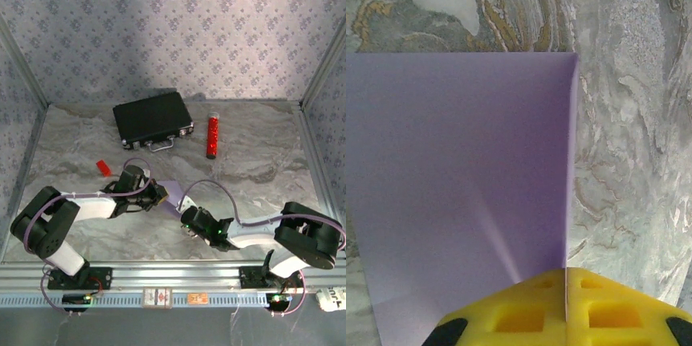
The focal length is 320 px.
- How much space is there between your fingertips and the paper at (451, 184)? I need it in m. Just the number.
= 0.046
